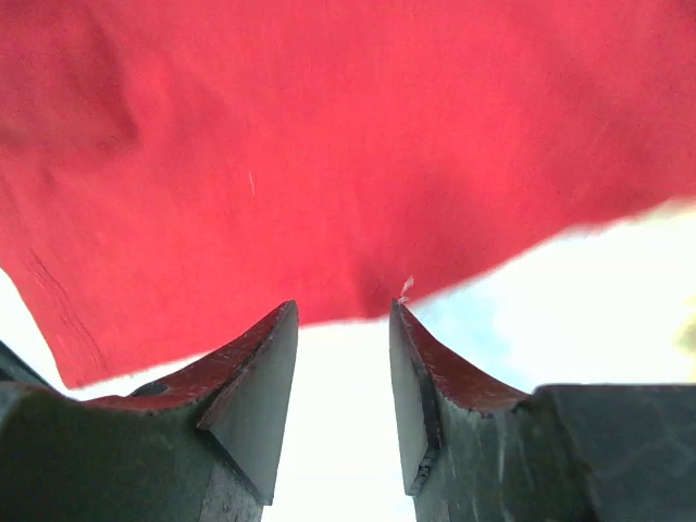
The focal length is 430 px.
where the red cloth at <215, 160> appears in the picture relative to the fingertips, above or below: Above.
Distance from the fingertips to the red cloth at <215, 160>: 8.7 centimetres.
